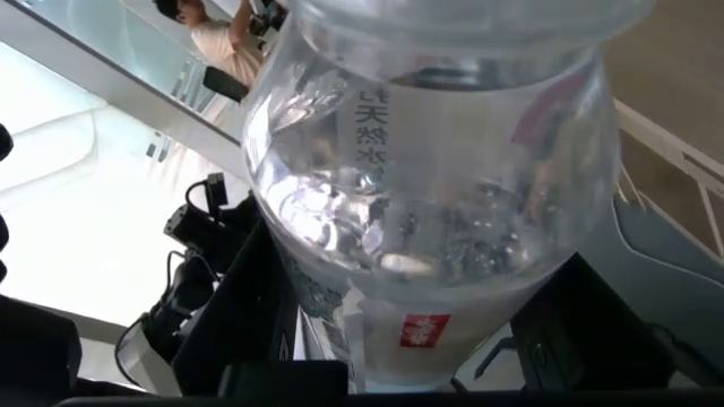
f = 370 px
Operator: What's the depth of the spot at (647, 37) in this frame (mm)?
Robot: 543 mm
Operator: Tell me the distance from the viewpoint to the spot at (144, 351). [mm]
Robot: 533 mm
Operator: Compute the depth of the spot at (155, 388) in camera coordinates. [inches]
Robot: 20.7 in
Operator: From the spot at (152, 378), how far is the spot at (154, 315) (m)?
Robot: 0.089 m
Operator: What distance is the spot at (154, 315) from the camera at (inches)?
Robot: 21.4 in
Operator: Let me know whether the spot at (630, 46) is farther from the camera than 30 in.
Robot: Nope
